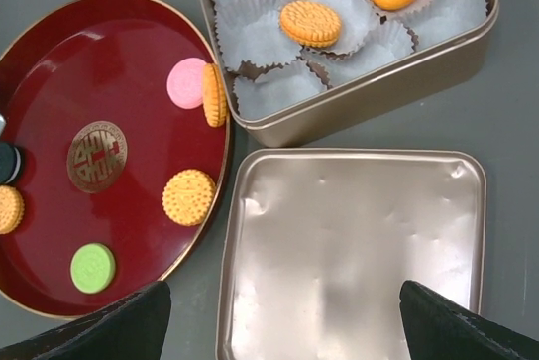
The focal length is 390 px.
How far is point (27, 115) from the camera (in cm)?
40.3
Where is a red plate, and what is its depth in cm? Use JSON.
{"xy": [92, 64], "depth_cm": 38.5}
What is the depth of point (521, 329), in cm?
25.7
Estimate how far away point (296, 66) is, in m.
0.306
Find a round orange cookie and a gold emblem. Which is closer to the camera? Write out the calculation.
Round orange cookie: at (310, 23), depth ≈ 30.2 cm
Gold emblem: at (97, 155), depth ≈ 37.0 cm
Compare the depths: 30.2 < 37.0
Closer: round orange cookie
